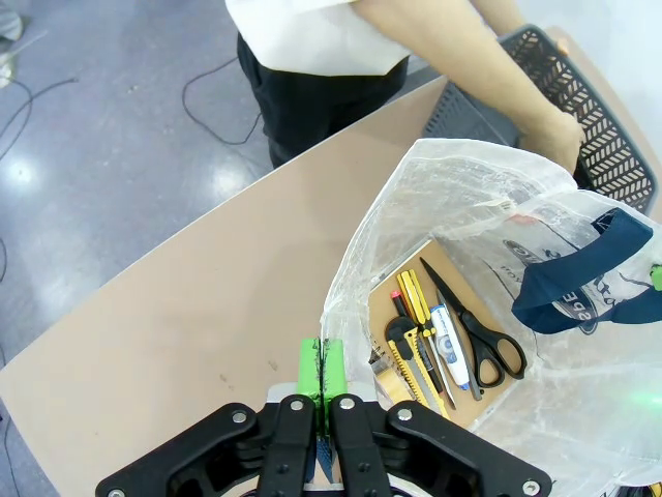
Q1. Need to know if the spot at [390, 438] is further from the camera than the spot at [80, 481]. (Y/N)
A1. N.

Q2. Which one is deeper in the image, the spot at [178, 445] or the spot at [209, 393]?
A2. The spot at [209, 393].

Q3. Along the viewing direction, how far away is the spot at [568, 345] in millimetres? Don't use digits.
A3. Three hundred seventy millimetres.

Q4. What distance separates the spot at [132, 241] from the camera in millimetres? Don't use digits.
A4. One thousand two hundred fifty millimetres.

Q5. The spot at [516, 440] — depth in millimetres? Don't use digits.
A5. Three hundred thirty-nine millimetres.

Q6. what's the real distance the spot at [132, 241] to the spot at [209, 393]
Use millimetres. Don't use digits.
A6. One thousand fifty-one millimetres.

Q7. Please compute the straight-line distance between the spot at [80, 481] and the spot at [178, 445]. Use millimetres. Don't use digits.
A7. Four hundred fifty-six millimetres.

